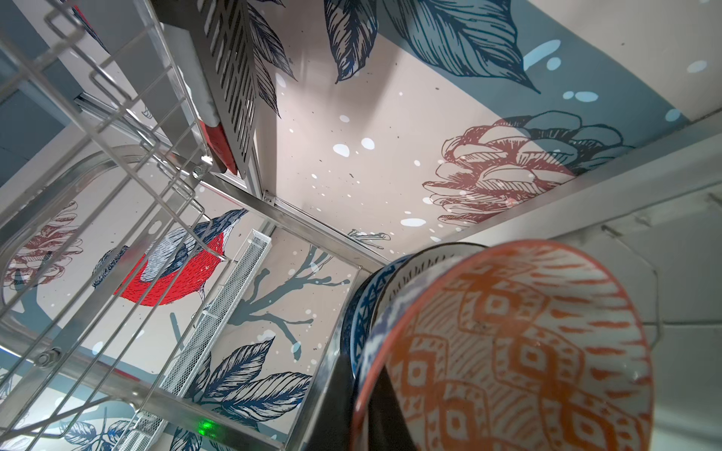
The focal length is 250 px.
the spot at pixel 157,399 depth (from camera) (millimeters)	186
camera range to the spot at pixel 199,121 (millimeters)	210
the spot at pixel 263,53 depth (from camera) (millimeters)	350
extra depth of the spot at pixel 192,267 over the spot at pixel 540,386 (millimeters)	539
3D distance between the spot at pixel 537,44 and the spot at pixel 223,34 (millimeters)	256
